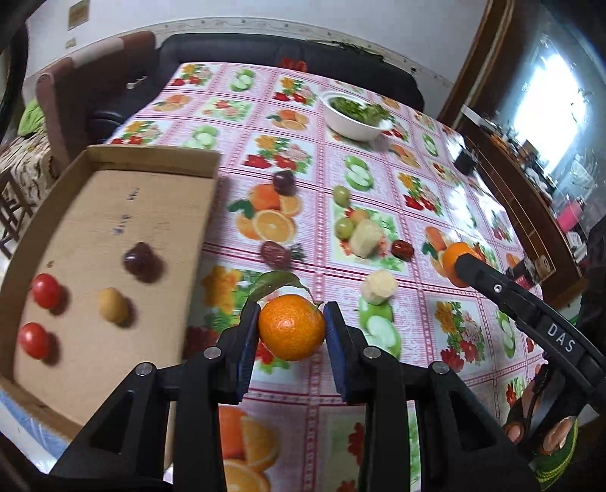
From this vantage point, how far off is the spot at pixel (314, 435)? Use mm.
Roughly 133mm from the viewpoint.

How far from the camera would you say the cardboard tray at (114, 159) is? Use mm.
I'd estimate 222mm.

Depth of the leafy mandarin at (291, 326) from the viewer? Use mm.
About 101mm.

